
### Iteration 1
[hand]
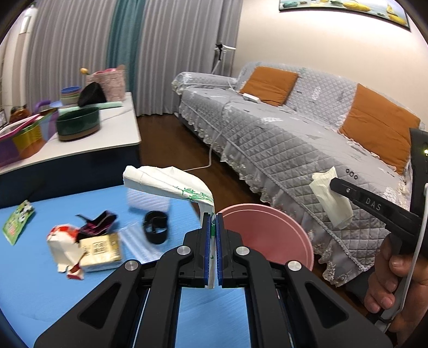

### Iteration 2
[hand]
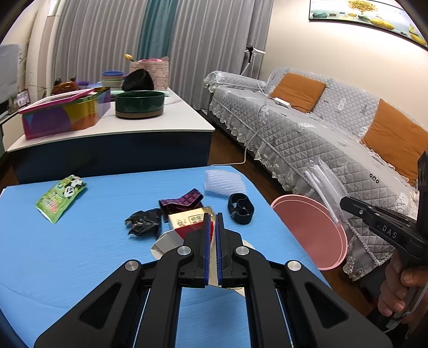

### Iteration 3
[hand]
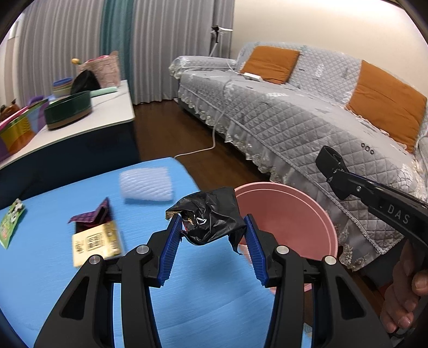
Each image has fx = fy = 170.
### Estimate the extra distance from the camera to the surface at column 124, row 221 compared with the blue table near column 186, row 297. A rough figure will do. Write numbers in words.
Seven centimetres

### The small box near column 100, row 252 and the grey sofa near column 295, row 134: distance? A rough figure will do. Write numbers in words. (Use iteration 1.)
Sixty-eight centimetres

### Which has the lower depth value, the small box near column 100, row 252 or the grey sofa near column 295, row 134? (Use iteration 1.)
The small box

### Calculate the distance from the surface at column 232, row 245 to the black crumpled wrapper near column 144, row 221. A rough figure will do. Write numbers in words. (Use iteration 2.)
Nineteen centimetres

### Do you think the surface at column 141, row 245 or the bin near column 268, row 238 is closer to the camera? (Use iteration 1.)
The surface at column 141, row 245

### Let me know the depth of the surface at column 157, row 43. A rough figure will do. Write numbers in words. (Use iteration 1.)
One hundred fifty-two centimetres

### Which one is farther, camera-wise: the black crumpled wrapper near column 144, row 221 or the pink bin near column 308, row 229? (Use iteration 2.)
The pink bin

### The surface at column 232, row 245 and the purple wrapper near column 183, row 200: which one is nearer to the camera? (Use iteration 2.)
The surface at column 232, row 245

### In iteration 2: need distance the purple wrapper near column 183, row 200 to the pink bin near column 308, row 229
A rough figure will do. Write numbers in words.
Forty-two centimetres

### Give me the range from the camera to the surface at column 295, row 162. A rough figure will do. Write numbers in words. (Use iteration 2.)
Seventy-eight centimetres

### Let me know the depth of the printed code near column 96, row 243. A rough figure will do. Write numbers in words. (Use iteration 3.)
Fifteen centimetres

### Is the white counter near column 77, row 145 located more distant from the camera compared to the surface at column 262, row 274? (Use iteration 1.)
Yes

